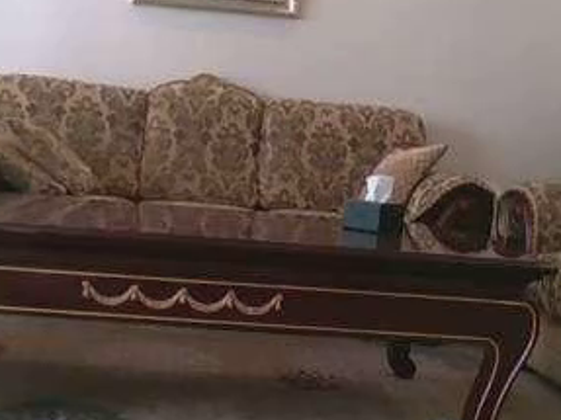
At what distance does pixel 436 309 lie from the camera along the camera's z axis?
70.51 inches

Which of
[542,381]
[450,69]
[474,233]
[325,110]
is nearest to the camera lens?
[542,381]

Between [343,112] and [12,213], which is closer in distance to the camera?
[12,213]

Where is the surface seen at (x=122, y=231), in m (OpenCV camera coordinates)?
(-0.347, 0.047, 1.651)

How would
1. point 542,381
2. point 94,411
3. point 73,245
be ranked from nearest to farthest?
point 73,245 → point 94,411 → point 542,381

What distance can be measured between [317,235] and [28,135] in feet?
5.011

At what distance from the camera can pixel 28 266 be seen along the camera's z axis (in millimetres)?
1654

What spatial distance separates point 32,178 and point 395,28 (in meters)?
1.934

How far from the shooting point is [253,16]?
375.3 centimetres

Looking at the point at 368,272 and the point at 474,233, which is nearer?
the point at 368,272

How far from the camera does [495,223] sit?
9.884ft

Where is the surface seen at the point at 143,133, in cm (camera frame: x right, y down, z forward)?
(-62.3, -34.3, 345.4)

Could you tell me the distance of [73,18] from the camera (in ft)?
11.968

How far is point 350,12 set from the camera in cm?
380.9

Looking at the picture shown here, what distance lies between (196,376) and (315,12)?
6.952 ft

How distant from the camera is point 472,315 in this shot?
180.3 centimetres

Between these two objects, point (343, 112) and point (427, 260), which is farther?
point (343, 112)

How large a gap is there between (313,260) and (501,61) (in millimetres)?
2550

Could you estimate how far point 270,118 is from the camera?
3531 millimetres

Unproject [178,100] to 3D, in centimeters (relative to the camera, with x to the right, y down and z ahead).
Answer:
(-46.6, -49.4, 348.8)

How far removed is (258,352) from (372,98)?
1.664 metres

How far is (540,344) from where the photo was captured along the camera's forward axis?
2588 mm

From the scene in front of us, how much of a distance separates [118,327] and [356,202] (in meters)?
1.184
